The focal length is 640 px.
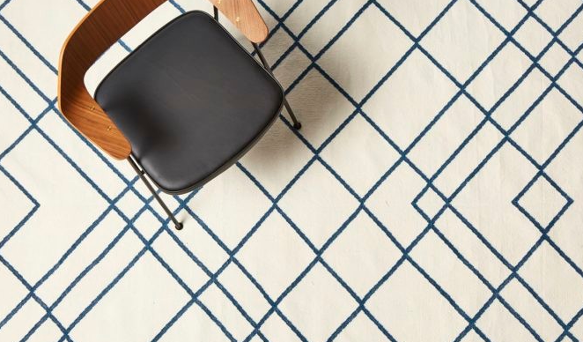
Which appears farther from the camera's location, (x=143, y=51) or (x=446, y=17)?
(x=446, y=17)

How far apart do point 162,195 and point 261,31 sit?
22.4 inches

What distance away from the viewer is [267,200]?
1.77 meters

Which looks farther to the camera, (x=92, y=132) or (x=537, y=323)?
(x=537, y=323)

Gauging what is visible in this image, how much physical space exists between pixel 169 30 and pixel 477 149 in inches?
34.7

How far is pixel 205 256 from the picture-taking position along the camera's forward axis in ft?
5.72

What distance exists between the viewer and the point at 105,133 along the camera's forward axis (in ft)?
4.54

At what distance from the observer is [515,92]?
70.5 inches

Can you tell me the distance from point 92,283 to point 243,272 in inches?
16.2

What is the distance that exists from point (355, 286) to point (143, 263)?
575 mm

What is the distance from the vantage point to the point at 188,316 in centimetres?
172

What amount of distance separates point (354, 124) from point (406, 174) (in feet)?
0.65

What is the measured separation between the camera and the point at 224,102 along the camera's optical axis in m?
1.49

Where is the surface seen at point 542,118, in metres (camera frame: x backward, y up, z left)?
(-1.78, 0.14, -0.70)

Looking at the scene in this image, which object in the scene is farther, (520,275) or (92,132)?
(520,275)

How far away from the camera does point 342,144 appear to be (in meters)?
1.78

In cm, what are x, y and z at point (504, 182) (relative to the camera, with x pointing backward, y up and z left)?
(-176, -3, -58)

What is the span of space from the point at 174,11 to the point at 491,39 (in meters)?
0.90

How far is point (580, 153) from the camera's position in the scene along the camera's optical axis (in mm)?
1767

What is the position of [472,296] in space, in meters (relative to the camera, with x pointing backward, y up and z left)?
(-1.71, -0.33, -0.48)

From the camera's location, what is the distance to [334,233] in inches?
68.7
